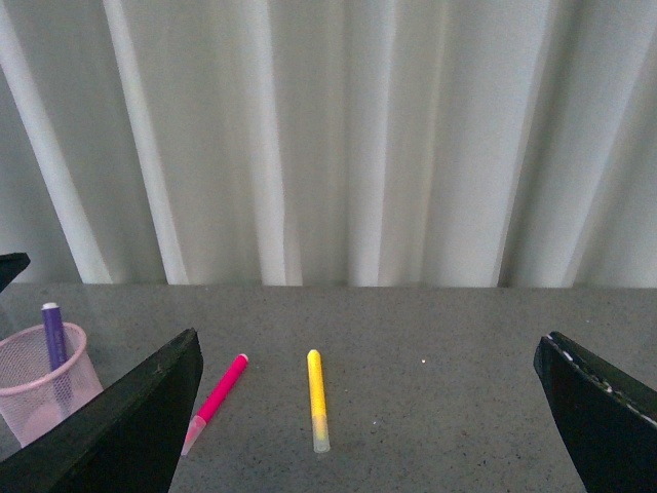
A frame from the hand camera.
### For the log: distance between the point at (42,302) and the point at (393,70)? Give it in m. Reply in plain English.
Straight-line distance, the point at (42,302) to the point at (393,70): 0.599 metres.

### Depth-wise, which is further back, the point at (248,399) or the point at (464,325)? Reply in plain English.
Given the point at (248,399) and the point at (464,325), the farther one from the lens is the point at (464,325).

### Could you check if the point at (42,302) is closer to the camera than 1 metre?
Yes

